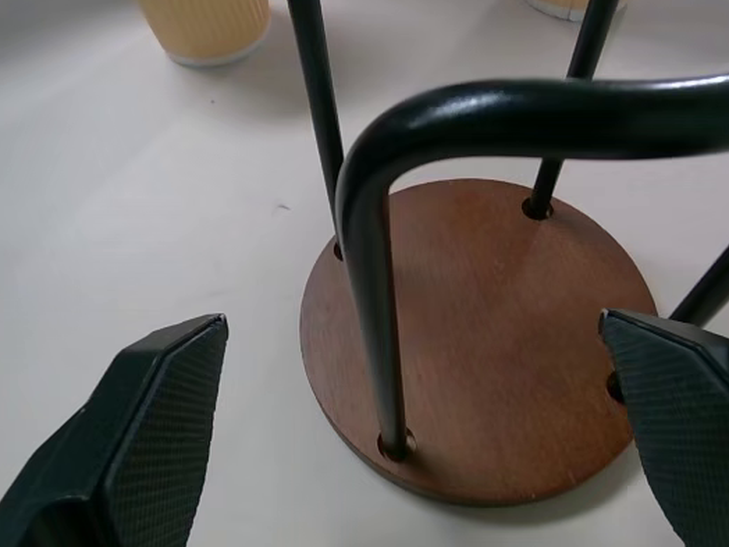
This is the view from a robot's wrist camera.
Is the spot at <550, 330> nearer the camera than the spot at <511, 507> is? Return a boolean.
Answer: False
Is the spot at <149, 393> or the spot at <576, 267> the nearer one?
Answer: The spot at <149, 393>.
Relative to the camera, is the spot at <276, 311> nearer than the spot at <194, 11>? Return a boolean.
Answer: True
